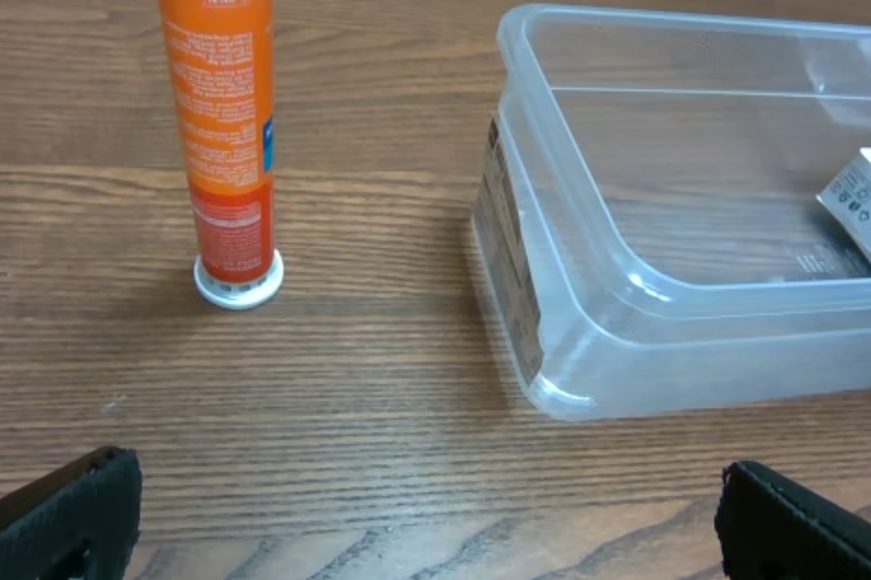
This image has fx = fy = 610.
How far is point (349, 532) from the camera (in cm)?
19.4
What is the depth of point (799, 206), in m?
0.336
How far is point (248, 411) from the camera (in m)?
0.212
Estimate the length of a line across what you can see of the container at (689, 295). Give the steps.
Actual span ~ 15.3 cm
Edge pixels: (747, 19), (747, 401)
Span in pixels = 401 - 19 = 382 px
